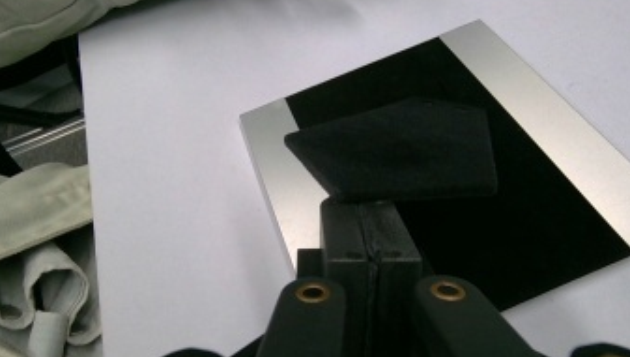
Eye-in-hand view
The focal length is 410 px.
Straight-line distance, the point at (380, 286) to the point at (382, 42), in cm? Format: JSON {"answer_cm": 22.1}
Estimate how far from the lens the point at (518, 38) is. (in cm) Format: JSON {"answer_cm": 24.6}
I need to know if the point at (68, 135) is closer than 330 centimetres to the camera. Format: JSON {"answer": true}
